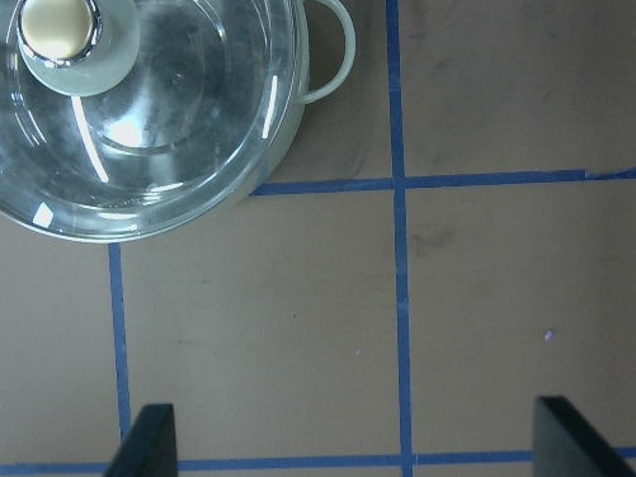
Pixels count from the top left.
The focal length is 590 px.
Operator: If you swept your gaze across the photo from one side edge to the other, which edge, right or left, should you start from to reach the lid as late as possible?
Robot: right
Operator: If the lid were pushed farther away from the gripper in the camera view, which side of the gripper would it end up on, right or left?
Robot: left
